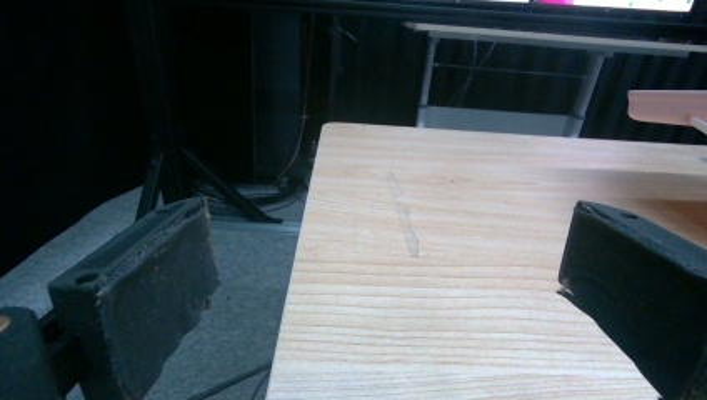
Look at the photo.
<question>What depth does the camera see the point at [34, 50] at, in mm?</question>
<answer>approx. 958 millimetres</answer>
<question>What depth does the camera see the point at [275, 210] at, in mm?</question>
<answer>approx. 1406 millimetres</answer>
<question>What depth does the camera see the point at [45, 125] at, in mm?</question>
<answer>approx. 1012 millimetres</answer>
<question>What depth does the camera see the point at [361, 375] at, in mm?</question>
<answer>approx. 171 millimetres</answer>
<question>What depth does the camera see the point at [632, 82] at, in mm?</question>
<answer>approx. 1463 millimetres</answer>
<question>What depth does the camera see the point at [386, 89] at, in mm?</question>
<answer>approx. 1384 millimetres</answer>
